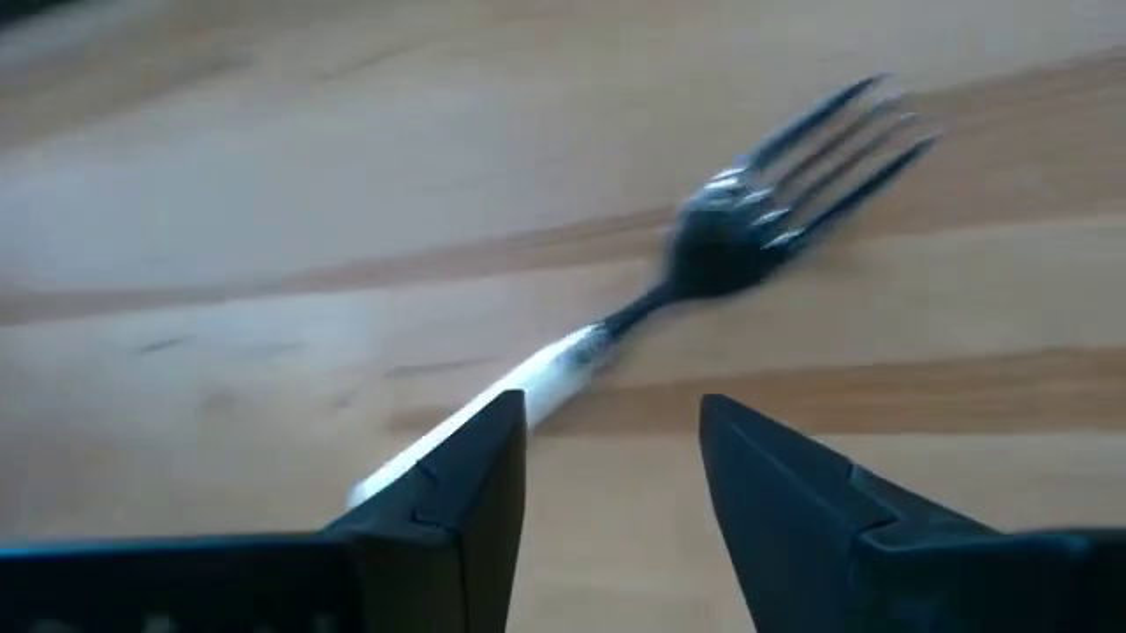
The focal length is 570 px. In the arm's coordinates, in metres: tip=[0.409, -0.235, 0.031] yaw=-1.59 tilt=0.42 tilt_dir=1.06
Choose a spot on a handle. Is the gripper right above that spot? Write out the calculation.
Handle: at (563, 359)
Spot straight below the gripper: (667, 372)
Offset right in the picture ≈ -0.025 m
Offset up in the picture ≈ 0.003 m
Picture right, in the arm's axes = (cos(yaw), sin(yaw)) = (cos(-1.59), sin(-1.59)) = (-0.019, -1.000)
Picture up, in the arm's axes = (-sin(yaw), cos(yaw)) = (1.000, -0.019)
Move = offset right × picture right + offset up × picture up = -0.025 × (-0.019, -1.000) + 0.003 × (1.000, -0.019) = (0.003, 0.025) m
New position = tip + move = (0.409, -0.235) + (0.003, 0.025) = (0.412, -0.210) m
Length of the move = √(0.003² + 0.025²) = 0.025 m
Lined up (within 0.02 m)? 0.025 ≥ 0.02, so no
